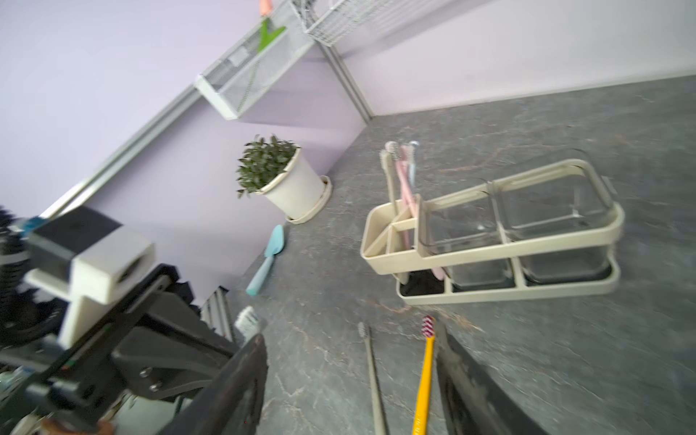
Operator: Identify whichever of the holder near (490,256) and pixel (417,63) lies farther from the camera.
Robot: pixel (417,63)
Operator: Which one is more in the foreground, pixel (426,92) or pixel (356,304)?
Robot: pixel (356,304)
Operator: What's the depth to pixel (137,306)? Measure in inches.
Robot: ~7.4 inches
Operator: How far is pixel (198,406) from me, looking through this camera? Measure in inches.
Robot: ~2.5 inches
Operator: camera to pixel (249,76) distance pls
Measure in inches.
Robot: ~21.1 inches
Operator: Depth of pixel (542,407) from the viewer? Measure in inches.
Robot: ~8.4 inches
